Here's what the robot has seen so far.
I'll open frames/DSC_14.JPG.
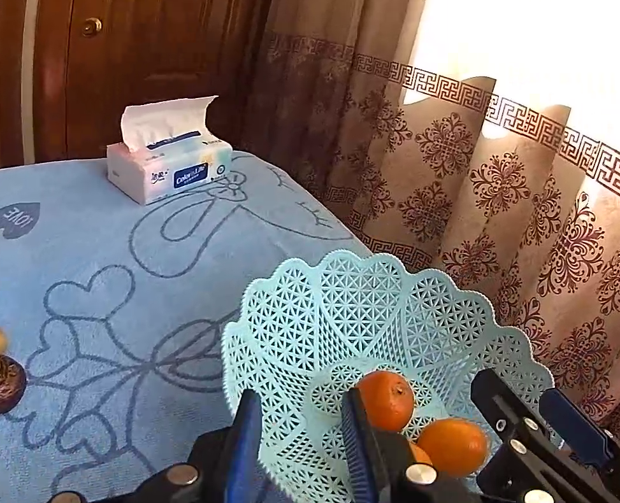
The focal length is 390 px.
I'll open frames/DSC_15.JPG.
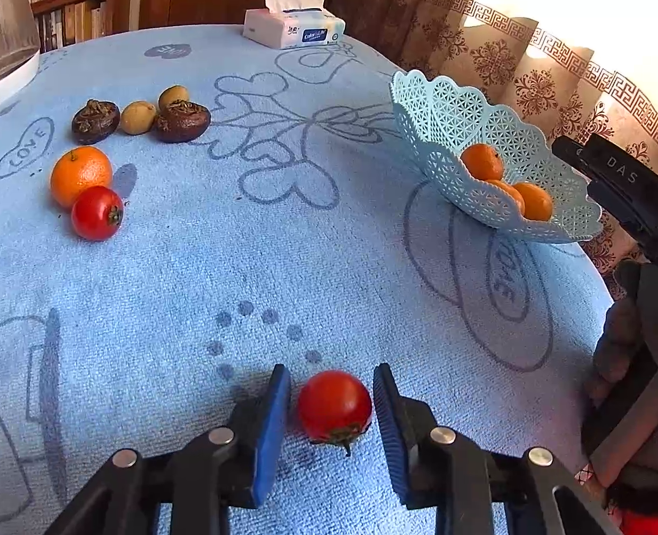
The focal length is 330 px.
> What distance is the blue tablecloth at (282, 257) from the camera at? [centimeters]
16.5 centimeters.
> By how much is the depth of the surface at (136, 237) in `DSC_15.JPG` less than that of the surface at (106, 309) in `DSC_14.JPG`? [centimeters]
10.9 centimeters.
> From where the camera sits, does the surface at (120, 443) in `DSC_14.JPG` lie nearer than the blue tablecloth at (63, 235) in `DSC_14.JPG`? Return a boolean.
True
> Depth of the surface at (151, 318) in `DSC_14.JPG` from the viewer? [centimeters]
26.3 centimeters.
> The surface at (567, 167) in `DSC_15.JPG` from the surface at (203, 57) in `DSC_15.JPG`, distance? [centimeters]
42.0 centimeters.
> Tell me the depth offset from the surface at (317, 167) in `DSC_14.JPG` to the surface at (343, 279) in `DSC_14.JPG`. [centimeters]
-83.3 centimeters.
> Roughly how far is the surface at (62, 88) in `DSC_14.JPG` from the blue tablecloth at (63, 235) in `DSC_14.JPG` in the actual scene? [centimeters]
111.8 centimeters.
